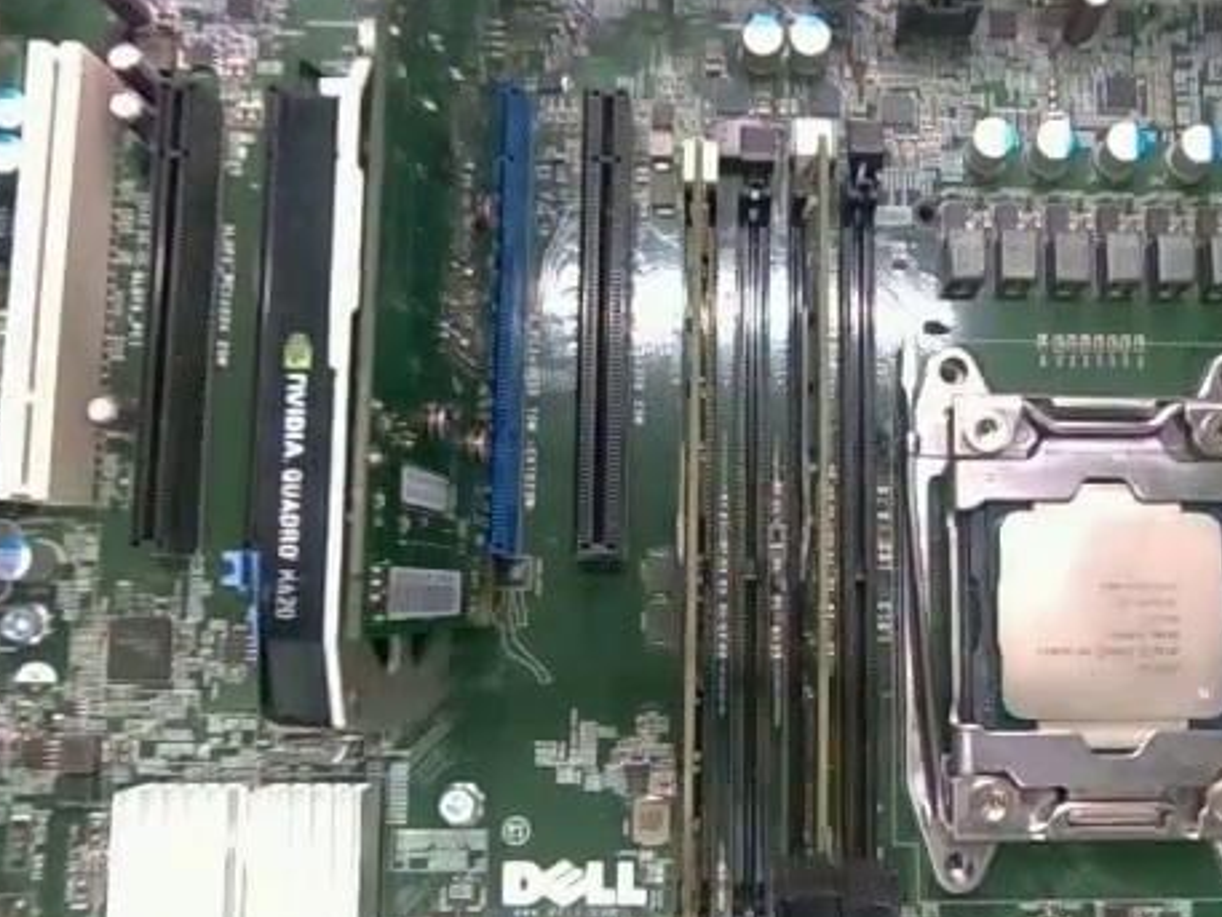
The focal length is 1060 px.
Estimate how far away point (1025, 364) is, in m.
0.208
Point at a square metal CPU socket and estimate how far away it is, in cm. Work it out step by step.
Pixel: (1108, 621)
Opposite edges: (1103, 399), (1111, 837)
Size in pixels = √((1111 − 1103)² + (837 − 399)²) = 438 px
Real size ≈ 8.2 cm
Depth = focal length × real size ÷ size in pixels = 1060 × 8.2 ÷ 438 = 19.8 cm
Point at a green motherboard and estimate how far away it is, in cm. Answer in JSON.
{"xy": [557, 701], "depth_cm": 19.9}
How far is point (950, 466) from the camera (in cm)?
20.2
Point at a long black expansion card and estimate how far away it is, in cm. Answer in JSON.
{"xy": [306, 375], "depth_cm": 13.5}
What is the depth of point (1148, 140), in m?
0.213
